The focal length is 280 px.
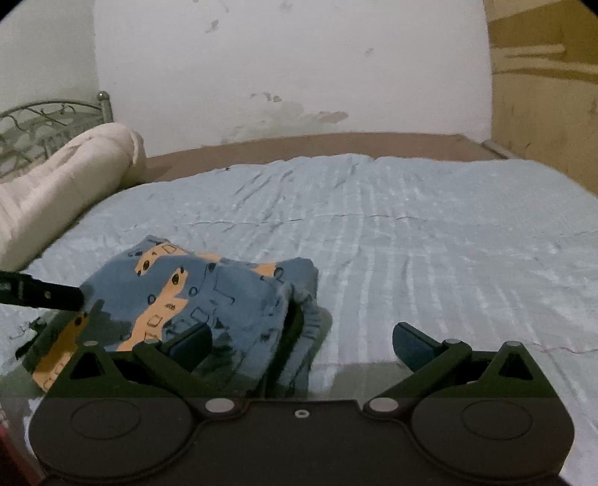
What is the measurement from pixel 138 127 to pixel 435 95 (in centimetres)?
176.8

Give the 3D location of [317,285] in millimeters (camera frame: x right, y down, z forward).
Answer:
(13, 24, 238)

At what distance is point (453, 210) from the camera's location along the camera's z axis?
0.325m

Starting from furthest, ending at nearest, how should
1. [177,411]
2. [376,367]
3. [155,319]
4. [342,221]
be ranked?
[342,221] → [155,319] → [376,367] → [177,411]

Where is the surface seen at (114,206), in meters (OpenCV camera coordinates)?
(-0.463, -0.123, 0.568)

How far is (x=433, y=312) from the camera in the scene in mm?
186

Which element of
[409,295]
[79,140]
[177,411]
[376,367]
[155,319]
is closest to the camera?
[177,411]

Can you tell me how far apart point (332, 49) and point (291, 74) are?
0.793 feet

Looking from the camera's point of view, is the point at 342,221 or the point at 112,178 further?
the point at 112,178

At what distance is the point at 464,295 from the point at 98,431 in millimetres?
233

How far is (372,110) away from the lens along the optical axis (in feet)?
3.903

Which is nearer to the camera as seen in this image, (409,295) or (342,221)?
(409,295)

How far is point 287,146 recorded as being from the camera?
107.2 centimetres

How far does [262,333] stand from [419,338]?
0.081 m

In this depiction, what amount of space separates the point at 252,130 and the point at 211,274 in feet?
4.488

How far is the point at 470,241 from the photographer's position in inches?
10.37

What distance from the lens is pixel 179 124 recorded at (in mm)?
1417

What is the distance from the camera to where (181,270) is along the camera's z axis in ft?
0.699

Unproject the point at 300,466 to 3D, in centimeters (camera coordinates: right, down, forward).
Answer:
(0.0, 3.6, 3.8)

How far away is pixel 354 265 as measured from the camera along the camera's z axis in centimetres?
25.5

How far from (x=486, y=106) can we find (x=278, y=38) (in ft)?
3.536

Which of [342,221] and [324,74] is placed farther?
[324,74]

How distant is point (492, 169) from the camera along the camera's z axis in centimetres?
43.1
